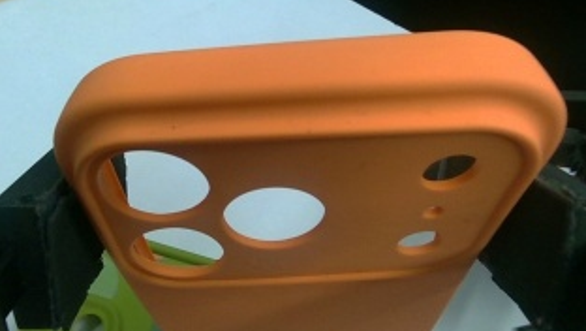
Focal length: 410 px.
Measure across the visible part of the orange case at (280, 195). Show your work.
Physical size ≈ 7.0 cm
Endpoints: (87, 208), (531, 180)
Apparent size = √((531 − 87)² + (208 − 180)²) = 445 px
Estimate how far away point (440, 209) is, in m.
0.07
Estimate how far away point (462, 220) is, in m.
0.07
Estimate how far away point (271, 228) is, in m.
0.24
